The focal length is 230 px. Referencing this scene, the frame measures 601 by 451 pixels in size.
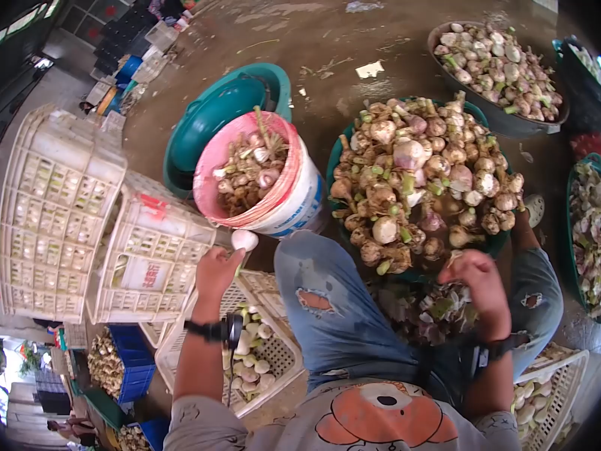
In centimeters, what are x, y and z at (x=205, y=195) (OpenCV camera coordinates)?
(-25.4, -8.2, 58.1)

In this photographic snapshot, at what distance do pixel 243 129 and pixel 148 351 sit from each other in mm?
1323

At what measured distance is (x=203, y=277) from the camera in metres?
0.384

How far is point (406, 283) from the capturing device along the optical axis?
22.74 inches

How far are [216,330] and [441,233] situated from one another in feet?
1.868

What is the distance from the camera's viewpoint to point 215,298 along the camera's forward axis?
1.185 ft

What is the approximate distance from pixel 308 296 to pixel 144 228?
37.4 cm

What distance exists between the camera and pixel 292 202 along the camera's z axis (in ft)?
1.763

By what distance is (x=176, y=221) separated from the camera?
1.634 feet

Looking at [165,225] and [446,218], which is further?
[446,218]

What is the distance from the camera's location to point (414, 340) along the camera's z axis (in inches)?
21.82

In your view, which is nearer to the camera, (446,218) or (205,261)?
(205,261)

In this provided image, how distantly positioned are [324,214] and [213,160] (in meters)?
0.395

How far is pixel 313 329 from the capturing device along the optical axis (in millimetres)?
410

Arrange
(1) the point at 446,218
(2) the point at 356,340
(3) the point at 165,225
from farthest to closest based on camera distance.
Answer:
(1) the point at 446,218
(3) the point at 165,225
(2) the point at 356,340

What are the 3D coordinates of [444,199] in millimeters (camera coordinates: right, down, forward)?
(396, -71, 545)

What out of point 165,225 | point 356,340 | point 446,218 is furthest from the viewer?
point 446,218

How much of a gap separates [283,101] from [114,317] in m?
0.913

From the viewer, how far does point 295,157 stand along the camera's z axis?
0.483 metres

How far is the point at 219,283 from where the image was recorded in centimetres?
38.0

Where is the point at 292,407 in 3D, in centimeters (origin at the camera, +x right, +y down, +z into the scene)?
(-2.2, 67.0, 65.4)

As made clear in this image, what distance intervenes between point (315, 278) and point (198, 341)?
243 mm
